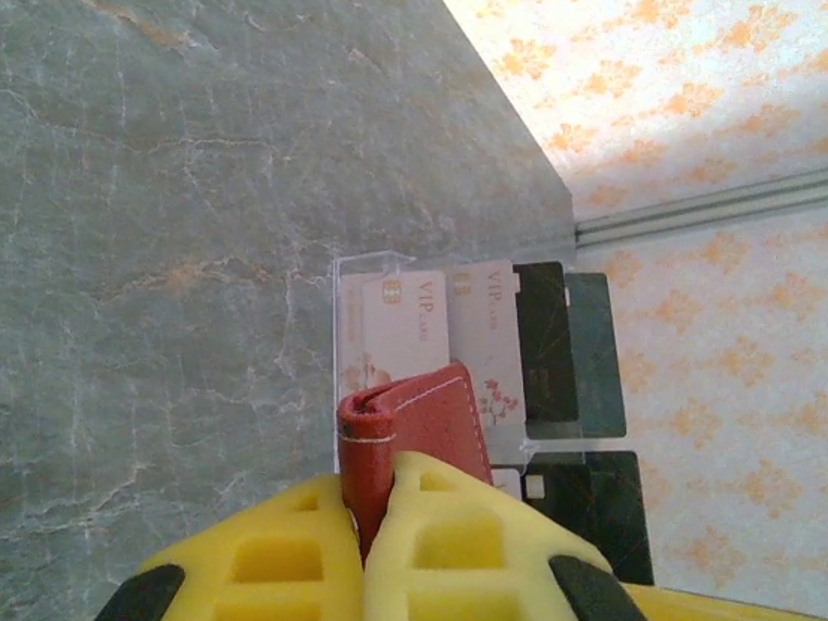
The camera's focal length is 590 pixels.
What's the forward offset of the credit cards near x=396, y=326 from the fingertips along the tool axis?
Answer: approx. 18.9 cm
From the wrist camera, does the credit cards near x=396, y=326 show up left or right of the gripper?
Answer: right
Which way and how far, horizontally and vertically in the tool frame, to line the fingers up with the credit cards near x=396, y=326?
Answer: right 1.4 cm, down 8.2 cm
